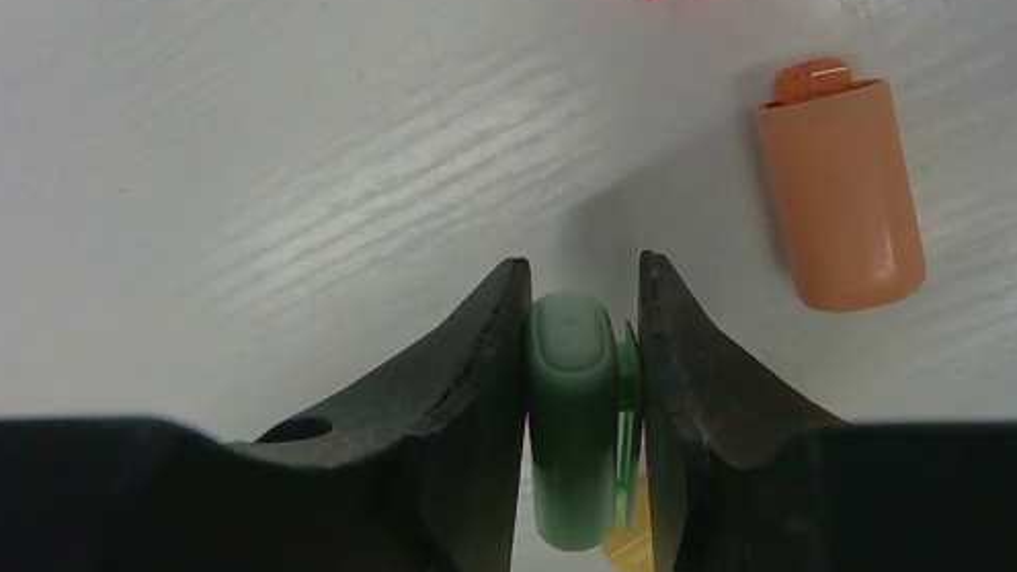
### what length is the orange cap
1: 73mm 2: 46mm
2

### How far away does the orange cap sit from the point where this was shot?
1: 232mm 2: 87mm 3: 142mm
3

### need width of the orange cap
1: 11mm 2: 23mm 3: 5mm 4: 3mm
2

